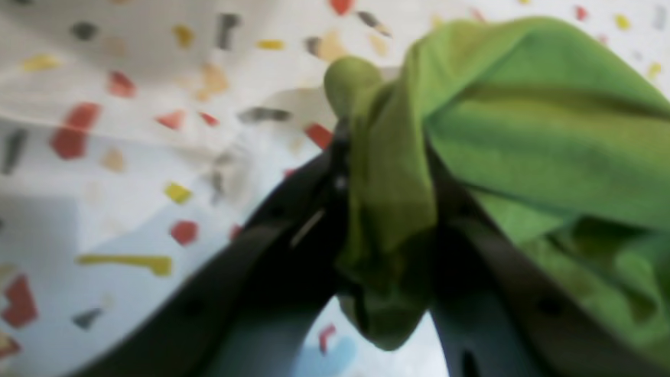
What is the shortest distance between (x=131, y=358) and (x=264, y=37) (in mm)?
138

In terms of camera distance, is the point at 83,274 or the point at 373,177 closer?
the point at 373,177

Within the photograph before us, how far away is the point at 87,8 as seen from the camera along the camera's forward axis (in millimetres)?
155

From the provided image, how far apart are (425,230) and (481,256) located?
2.0cm

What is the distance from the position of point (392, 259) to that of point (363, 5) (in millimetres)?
126

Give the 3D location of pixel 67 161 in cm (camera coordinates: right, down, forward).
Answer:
(-9.3, -1.0, 15.5)

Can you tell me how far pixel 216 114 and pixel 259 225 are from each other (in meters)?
0.093

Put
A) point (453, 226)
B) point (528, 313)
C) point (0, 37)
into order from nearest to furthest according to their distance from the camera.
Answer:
point (528, 313) < point (453, 226) < point (0, 37)

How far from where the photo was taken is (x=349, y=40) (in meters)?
0.175

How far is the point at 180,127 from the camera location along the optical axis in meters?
0.163

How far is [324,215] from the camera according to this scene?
0.091 m

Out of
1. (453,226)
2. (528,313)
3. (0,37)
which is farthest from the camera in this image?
(0,37)

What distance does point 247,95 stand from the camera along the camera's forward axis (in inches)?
6.60

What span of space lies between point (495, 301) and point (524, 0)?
18.3cm

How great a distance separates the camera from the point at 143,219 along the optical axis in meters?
0.160

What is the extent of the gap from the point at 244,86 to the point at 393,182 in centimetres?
9.5

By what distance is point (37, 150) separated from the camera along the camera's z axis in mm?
153

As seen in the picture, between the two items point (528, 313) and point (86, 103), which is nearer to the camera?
point (528, 313)

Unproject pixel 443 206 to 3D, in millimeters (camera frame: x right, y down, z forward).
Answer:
(24, 4, 89)

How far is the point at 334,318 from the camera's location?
0.582ft

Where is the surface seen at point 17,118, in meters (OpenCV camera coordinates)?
(-0.108, -0.024, 0.151)

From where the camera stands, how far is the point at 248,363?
70 millimetres
